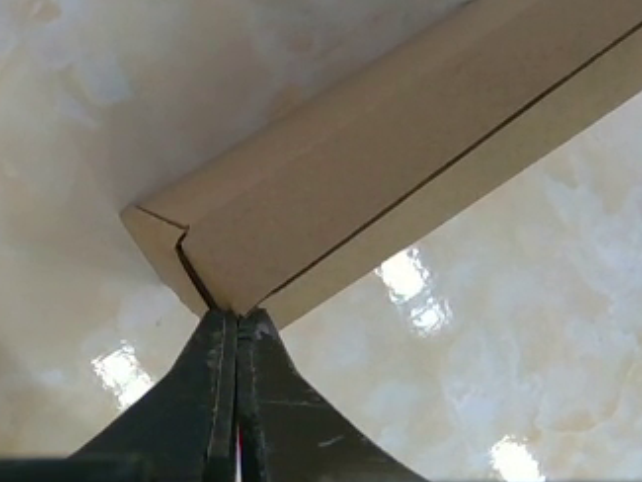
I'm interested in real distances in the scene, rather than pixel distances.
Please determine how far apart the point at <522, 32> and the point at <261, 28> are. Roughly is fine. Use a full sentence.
In the real scene, the point at <522, 32> and the point at <261, 28> are separated by 4 inches, point to point.
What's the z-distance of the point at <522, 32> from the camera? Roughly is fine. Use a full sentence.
The distance from the camera to the point at <522, 32> is 6 inches.
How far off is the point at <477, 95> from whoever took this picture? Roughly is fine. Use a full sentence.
The point at <477, 95> has a depth from the camera of 6 inches.
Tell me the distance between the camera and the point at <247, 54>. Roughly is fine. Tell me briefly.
The point at <247, 54> is at a depth of 9 inches.
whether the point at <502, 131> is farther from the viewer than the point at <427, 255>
no
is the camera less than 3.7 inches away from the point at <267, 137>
no
